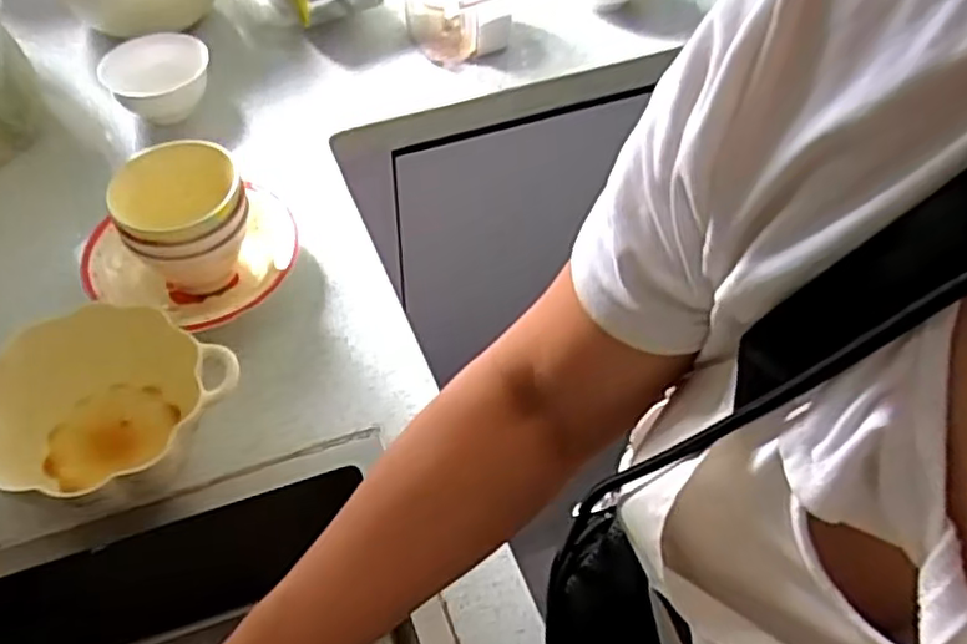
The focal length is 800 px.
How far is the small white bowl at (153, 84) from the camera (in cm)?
97.7
